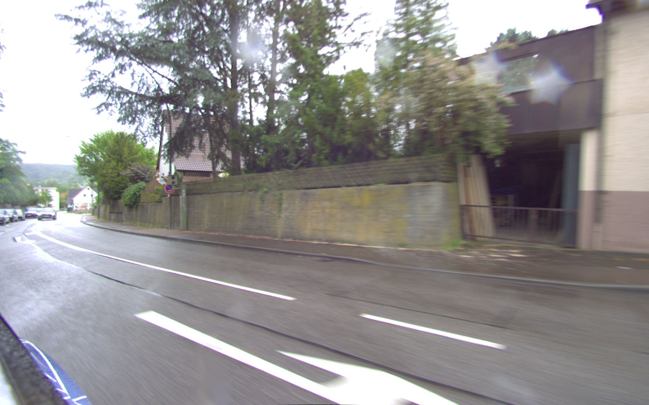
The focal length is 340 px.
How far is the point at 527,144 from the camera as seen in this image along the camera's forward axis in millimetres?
12370

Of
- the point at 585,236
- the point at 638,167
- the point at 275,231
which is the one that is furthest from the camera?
the point at 275,231

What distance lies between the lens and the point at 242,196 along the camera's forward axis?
1582cm

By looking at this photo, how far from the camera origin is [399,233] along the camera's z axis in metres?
10.6

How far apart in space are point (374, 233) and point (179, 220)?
43.8 feet

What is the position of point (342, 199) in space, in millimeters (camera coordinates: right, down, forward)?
(821, -75, 12029)

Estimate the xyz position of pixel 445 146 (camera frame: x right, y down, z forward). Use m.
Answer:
(4.04, -1.70, 10.86)

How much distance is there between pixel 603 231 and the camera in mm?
8661

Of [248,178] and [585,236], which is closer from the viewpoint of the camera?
[585,236]

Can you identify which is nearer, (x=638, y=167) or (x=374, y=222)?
(x=638, y=167)

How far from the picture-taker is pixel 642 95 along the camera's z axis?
8.16 meters

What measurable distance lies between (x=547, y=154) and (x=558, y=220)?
469cm

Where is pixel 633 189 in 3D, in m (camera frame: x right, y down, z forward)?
(7.68, -0.27, 8.24)

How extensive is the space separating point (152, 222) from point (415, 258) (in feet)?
62.6

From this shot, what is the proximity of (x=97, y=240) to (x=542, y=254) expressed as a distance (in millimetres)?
17327

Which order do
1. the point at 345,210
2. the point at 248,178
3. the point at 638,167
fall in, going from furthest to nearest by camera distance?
the point at 248,178 > the point at 345,210 > the point at 638,167

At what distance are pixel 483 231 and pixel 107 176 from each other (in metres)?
32.6

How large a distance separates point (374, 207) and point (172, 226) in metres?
14.4

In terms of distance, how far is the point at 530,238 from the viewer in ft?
34.5

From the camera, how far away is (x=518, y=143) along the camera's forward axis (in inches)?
482

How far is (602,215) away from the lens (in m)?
8.59

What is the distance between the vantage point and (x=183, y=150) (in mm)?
21411
